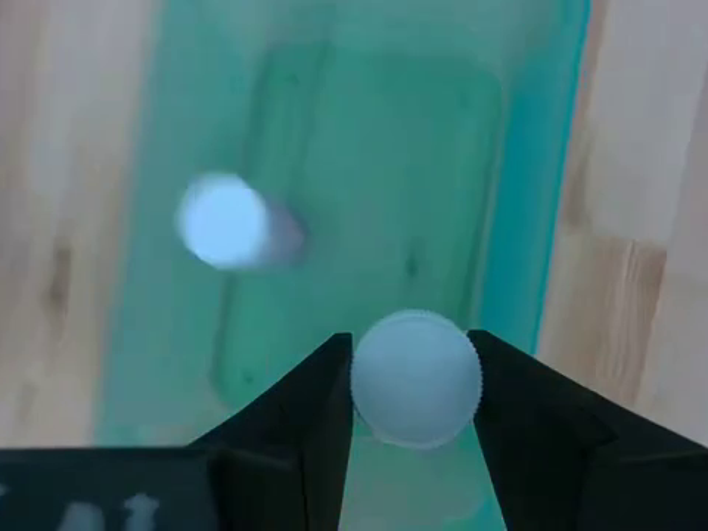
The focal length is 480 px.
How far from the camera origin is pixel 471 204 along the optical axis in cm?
20.6

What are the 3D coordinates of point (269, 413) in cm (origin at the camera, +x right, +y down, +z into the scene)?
(-1.2, 2.1, 6.8)

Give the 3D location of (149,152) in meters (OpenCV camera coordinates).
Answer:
(-0.093, -0.051, 0.219)

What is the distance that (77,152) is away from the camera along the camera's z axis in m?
0.22

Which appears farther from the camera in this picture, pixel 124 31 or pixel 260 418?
pixel 124 31

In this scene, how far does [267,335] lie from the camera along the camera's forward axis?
0.21 m

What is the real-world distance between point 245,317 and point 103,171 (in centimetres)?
9.4

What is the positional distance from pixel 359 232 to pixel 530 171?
78 mm

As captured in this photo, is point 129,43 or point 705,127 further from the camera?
point 129,43

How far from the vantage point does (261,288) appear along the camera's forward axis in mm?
213

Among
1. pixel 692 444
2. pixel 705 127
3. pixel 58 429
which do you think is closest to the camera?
pixel 692 444

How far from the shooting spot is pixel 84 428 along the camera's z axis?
8.64 inches

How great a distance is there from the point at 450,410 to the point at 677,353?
15.7 centimetres

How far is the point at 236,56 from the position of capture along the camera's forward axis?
21.6 cm

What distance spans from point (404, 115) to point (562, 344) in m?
0.12

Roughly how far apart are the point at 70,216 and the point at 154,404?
3.75 inches

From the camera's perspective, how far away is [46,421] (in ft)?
0.73

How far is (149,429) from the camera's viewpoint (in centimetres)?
21.6

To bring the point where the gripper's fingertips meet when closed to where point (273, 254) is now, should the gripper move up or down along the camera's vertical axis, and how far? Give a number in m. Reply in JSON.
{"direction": "up", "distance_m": 0.024}

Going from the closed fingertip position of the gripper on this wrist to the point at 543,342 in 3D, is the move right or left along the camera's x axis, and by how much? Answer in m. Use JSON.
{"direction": "right", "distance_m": 0.069}

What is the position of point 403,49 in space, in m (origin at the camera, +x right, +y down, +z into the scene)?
(0.022, -0.095, 0.209)

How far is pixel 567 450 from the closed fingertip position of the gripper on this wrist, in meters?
0.05

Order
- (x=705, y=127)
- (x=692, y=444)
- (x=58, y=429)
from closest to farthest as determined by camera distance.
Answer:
(x=692, y=444)
(x=705, y=127)
(x=58, y=429)

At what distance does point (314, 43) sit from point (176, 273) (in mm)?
120

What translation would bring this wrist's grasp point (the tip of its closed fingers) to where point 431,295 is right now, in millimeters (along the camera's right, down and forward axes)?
(21, -7, 97)

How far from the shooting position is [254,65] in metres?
0.21

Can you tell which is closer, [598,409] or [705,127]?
[598,409]
